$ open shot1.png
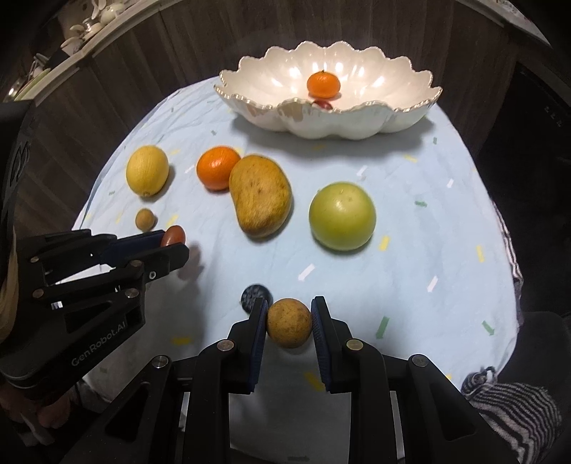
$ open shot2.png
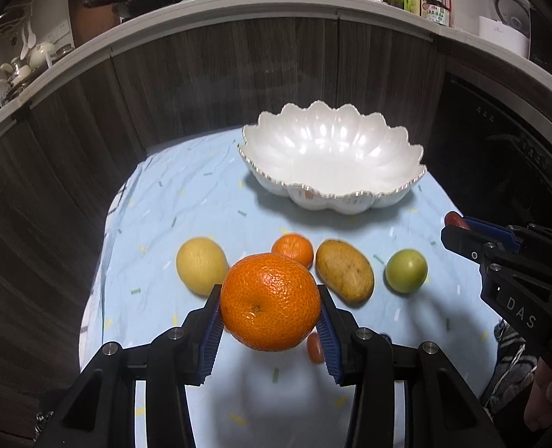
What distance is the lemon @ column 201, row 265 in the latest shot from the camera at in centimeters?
20.7
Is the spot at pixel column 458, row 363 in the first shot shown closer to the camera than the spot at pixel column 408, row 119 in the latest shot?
Yes
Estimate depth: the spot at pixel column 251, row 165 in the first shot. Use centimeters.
16.7
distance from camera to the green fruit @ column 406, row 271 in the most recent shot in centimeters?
20.0
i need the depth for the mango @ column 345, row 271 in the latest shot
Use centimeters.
21.2
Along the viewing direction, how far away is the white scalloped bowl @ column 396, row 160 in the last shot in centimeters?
33.9
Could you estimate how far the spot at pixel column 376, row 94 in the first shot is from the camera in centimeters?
25.2
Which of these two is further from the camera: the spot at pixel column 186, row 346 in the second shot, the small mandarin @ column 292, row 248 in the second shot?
small mandarin @ column 292, row 248 in the second shot
